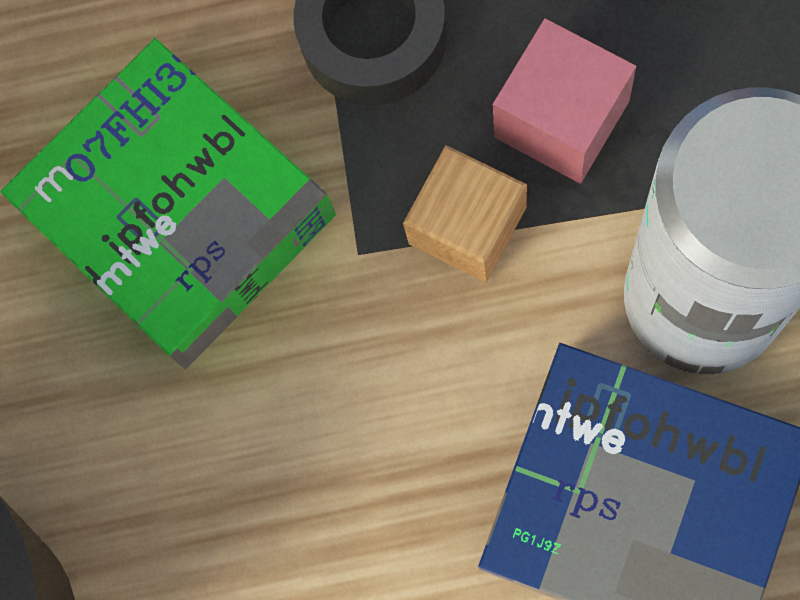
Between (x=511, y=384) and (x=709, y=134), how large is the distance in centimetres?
14.9

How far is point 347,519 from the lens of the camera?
51.6 centimetres

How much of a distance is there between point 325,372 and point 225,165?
0.077 meters

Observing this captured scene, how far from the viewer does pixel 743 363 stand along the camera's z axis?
505mm

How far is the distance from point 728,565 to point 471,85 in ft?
0.608

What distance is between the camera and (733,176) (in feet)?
1.291

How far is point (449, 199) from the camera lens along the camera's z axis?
1.657ft

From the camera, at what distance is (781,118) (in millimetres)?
396

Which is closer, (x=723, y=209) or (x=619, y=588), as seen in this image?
(x=723, y=209)

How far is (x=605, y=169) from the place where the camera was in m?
0.534

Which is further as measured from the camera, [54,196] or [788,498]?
[54,196]

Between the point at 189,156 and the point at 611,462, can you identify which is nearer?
the point at 611,462

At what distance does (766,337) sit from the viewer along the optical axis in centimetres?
46.7

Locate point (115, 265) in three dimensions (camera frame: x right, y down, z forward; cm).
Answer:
(-9.3, -1.1, 51.3)

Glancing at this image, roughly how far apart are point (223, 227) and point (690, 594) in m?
0.188

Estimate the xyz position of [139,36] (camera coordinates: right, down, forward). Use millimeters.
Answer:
(-93, -94, 559)

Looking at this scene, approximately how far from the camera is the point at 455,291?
530 millimetres

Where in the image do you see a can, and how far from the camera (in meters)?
[720,234], 0.391 meters

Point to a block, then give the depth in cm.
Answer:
(562, 100), 50.5 cm
